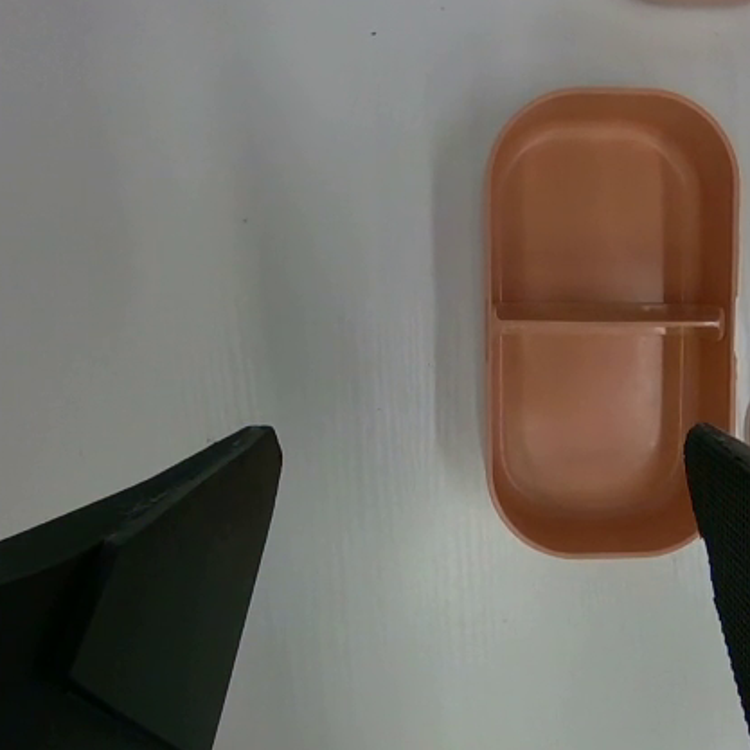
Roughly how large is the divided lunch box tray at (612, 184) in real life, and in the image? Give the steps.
Actual size ≈ 19.4 cm
Edges: (611, 89), (611, 554)
Size in pixels = 554 − 89 = 465 px
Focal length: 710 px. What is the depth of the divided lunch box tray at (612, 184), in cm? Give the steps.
Depth = focal length × actual size ÷ size in pixels = 710 × 19.4 ÷ 465 = 29.6 cm
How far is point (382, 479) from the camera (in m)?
0.32
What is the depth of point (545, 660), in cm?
33.4
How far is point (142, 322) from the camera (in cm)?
31.4
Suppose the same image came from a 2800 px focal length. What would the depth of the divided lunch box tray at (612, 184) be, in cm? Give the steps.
Depth = focal length × actual size ÷ size in pixels = 2800 × 19.4 ÷ 465 = 116.8 cm
